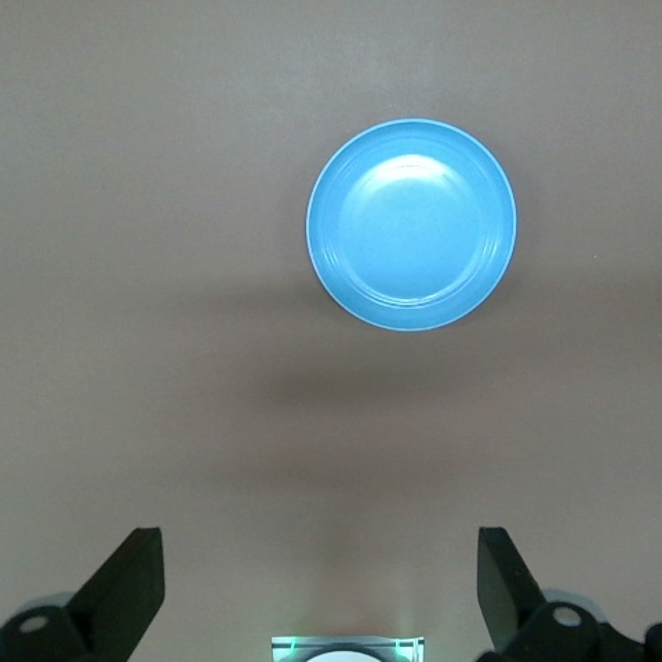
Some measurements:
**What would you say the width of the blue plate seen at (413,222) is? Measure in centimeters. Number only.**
19.8

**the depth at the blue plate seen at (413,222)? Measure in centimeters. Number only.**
51.8

